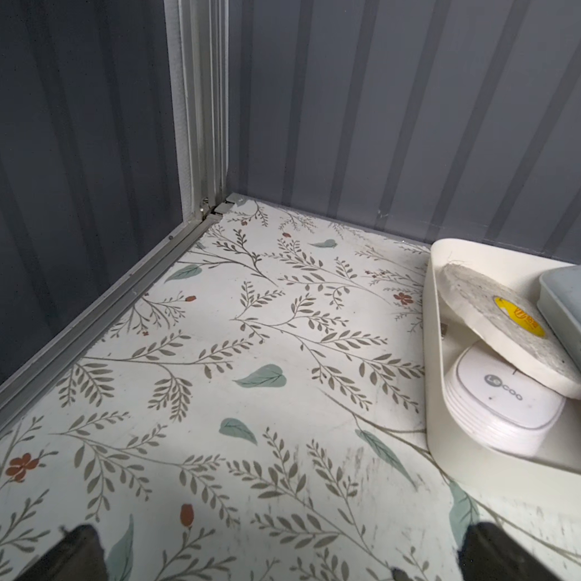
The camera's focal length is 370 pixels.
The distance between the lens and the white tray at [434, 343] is 224 millimetres.
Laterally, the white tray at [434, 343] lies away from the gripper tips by 94 millimetres to the right.
